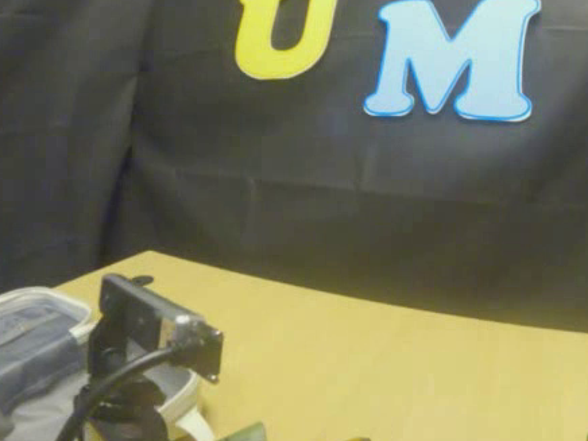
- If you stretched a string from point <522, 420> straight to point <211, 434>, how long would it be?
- 0.346 m
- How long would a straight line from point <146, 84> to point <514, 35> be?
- 1.053 m
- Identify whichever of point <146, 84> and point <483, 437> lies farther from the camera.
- Point <146, 84>
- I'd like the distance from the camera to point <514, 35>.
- 0.655 m
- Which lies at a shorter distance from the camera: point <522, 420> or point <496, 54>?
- Point <522, 420>
